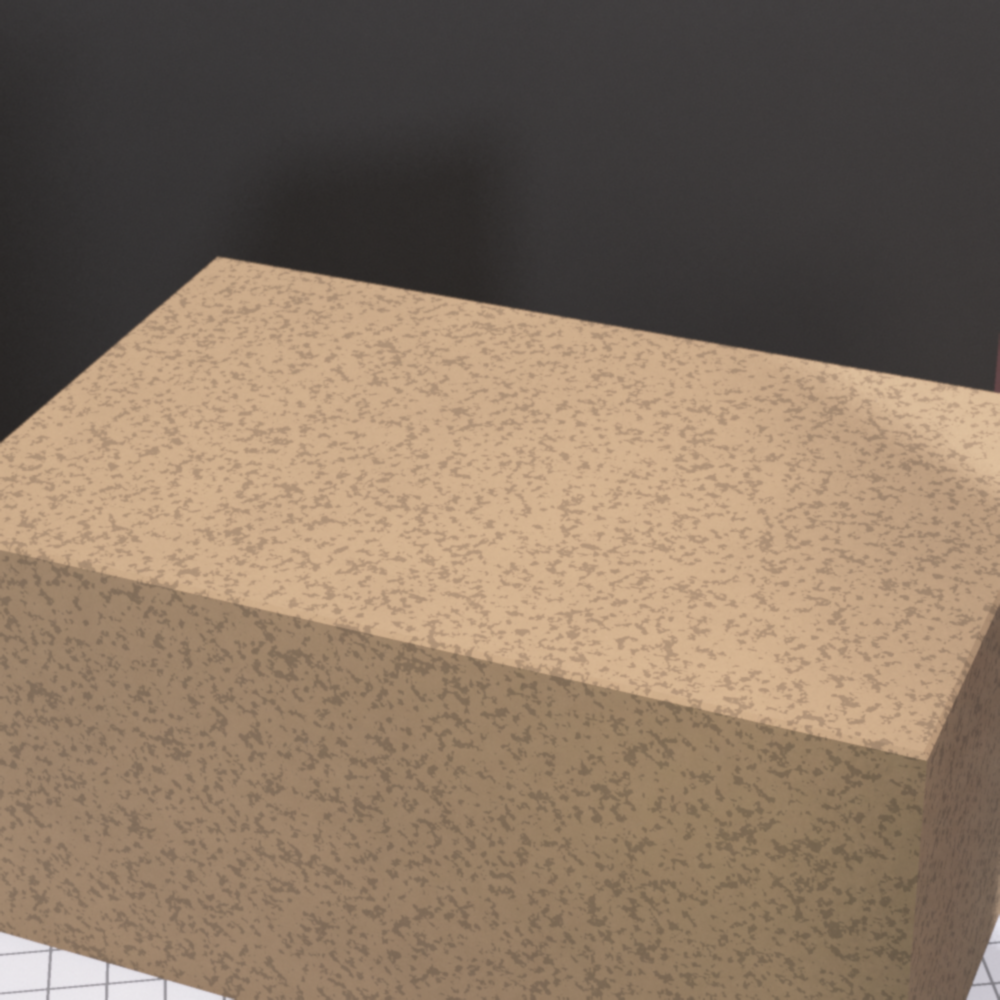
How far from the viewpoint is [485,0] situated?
2.727 feet

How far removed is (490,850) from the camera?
41.4cm

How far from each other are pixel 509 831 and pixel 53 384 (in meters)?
0.510

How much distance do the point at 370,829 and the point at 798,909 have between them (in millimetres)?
74

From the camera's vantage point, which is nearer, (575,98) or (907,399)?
(907,399)

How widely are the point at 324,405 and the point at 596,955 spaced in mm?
114

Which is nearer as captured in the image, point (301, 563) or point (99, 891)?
point (301, 563)

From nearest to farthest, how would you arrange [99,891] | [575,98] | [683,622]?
1. [683,622]
2. [99,891]
3. [575,98]

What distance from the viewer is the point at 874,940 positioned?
391 mm

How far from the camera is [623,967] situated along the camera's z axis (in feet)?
1.362

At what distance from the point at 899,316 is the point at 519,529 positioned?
0.508m

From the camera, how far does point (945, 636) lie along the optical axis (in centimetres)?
39.6

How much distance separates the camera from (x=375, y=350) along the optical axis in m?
0.481

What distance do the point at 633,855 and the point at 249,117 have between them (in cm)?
48.9

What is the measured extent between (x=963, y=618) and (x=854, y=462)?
0.050 m

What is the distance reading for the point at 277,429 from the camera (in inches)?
17.95

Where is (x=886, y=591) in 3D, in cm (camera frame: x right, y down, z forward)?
(6.2, 1.5, 40.7)

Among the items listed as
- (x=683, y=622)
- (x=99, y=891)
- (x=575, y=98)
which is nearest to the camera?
(x=683, y=622)

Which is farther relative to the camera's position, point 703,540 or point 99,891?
point 99,891

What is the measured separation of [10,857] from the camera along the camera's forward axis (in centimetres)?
46.3

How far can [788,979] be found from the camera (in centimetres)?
40.2

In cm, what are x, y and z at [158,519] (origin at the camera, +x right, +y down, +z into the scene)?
(-5.8, 0.3, 43.1)

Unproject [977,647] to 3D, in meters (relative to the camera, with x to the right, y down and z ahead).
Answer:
(0.074, 0.023, 0.394)
